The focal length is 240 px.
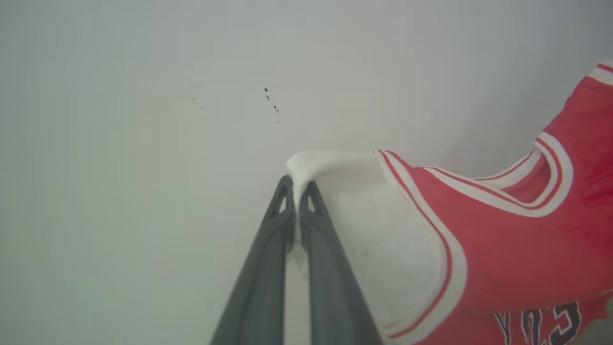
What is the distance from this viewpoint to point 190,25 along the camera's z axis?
31.1 centimetres
